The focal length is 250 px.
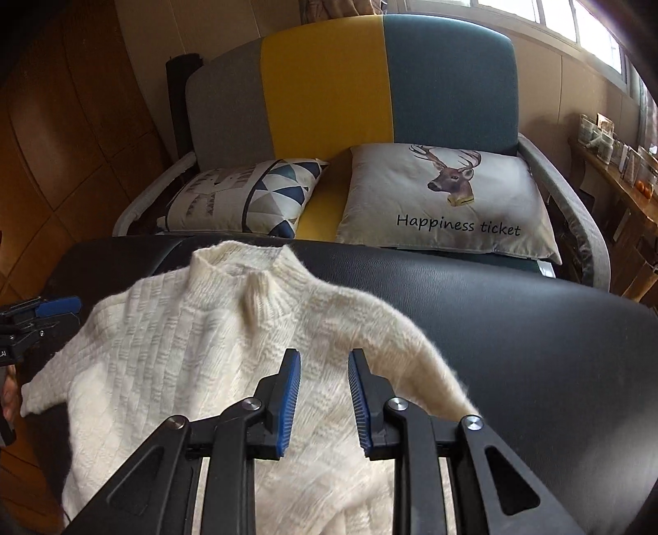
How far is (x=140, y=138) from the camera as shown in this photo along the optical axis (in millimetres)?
942

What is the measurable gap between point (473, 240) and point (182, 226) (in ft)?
2.513

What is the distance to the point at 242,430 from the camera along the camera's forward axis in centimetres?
6.5

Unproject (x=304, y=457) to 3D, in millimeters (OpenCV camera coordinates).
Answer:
(-15, 123, 151)

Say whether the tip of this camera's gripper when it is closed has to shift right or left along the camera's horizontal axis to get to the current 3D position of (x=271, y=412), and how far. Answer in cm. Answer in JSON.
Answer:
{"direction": "left", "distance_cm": 1.9}

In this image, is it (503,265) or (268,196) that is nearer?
(503,265)

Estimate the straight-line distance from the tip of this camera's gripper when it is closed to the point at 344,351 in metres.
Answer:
0.065

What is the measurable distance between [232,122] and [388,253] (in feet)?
2.571

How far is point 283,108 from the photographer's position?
629 mm

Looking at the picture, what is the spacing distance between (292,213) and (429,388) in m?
0.522

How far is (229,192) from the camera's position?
62.0cm

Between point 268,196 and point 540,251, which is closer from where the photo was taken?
point 540,251

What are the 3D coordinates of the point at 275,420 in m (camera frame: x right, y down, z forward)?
(-0.016, 0.043, 0.072)

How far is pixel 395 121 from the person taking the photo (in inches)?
22.40

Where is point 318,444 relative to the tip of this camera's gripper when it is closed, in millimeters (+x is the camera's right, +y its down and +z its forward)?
(-6, 77, 28)

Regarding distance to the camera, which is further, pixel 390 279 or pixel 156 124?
pixel 156 124

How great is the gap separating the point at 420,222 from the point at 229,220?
1.502 ft

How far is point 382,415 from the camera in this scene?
0.072 metres

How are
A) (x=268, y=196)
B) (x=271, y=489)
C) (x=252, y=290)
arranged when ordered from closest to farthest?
(x=271, y=489) → (x=252, y=290) → (x=268, y=196)

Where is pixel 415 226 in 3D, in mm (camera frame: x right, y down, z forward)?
(189, -124, 493)

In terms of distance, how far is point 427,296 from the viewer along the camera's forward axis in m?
0.235

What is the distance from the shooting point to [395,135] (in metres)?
0.600

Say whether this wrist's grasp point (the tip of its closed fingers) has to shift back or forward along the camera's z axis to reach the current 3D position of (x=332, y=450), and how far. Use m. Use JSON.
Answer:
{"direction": "forward", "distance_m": 0.023}

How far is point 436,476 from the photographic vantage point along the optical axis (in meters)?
0.043

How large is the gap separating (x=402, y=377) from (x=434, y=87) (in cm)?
70.2

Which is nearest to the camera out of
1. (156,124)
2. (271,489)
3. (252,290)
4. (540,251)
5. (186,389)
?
(271,489)

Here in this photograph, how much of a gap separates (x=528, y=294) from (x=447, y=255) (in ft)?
0.974
